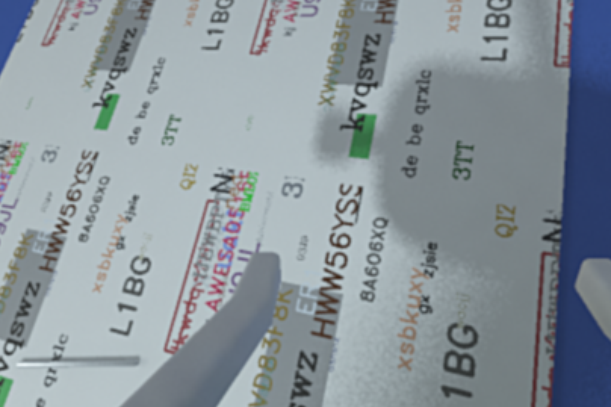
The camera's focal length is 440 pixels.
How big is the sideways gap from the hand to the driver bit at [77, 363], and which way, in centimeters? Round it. left 16 cm
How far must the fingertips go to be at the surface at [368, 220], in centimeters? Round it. about 8 cm
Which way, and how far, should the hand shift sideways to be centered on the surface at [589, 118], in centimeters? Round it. right 8 cm
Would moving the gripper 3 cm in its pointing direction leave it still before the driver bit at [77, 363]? yes
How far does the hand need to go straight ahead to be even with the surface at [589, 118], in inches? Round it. about 3 in
